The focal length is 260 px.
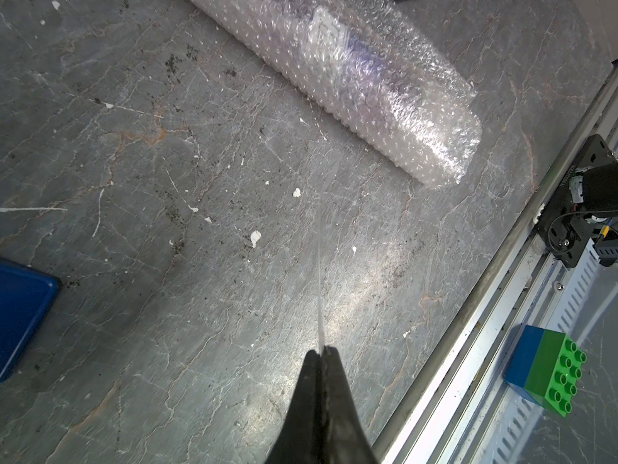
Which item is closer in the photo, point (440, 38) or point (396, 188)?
point (396, 188)

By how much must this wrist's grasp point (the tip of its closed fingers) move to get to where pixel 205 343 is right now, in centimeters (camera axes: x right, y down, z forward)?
(-8.2, 3.1, 10.4)

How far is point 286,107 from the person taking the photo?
23.8 cm

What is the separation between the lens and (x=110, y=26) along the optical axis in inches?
8.05

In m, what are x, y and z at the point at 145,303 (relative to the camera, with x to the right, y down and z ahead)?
(-0.116, 0.047, 0.193)

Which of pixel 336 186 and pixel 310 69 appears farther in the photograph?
pixel 336 186

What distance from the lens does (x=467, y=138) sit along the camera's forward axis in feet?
0.70

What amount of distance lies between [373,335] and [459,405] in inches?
4.82

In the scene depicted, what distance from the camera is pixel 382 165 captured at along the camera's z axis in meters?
0.26

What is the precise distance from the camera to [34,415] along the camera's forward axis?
0.562ft

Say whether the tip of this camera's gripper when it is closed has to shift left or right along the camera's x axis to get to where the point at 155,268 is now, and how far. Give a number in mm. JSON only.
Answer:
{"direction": "left", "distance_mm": 117}

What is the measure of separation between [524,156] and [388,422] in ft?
1.13

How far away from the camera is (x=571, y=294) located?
1.060 ft

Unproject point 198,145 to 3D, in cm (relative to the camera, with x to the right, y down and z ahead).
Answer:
(-8.9, -6.6, 21.3)

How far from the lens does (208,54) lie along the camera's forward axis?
223mm

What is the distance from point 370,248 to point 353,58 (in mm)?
151

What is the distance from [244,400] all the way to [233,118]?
21.3cm

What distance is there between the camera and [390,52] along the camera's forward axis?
0.650ft

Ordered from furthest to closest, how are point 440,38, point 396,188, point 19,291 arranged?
point 440,38, point 396,188, point 19,291

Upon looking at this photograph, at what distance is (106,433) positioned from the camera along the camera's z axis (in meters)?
0.18

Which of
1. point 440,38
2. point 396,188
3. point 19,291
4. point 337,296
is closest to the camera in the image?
point 19,291

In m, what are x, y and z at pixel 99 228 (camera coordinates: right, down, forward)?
(-0.147, -0.003, 0.190)

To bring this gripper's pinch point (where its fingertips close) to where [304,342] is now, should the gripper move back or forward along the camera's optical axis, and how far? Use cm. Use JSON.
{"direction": "forward", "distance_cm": 12.5}

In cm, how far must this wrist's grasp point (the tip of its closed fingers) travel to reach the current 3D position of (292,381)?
13.7

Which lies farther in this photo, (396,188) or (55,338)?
(396,188)

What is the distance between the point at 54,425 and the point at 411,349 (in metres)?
0.27

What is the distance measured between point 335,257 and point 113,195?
17.8 centimetres
